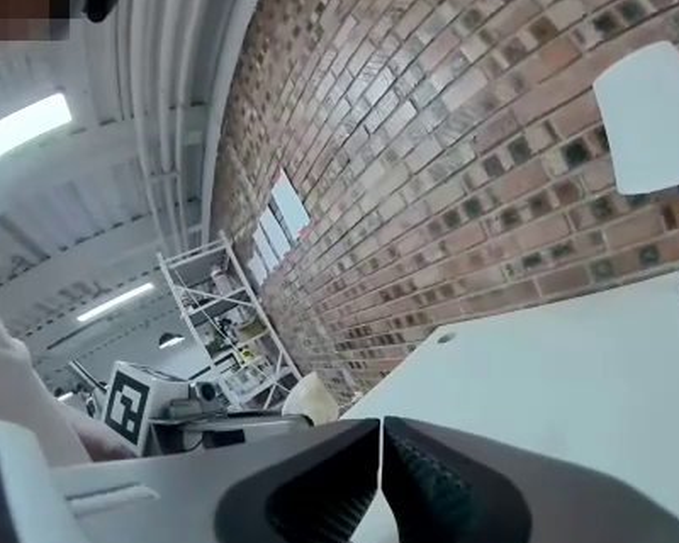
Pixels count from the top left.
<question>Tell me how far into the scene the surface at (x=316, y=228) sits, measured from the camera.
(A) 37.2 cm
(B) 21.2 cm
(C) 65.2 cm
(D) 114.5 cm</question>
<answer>(D)</answer>
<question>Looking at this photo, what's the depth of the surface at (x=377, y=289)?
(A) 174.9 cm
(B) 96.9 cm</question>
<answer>(B)</answer>
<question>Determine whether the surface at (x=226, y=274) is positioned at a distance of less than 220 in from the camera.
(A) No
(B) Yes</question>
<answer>(B)</answer>
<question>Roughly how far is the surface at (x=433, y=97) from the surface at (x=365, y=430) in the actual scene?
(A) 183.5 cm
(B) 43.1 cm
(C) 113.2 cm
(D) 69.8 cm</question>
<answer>(D)</answer>
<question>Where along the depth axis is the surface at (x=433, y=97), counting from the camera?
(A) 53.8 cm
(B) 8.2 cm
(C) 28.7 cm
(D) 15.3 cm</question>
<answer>(A)</answer>
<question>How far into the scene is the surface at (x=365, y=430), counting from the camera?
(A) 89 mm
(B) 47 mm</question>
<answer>(A)</answer>
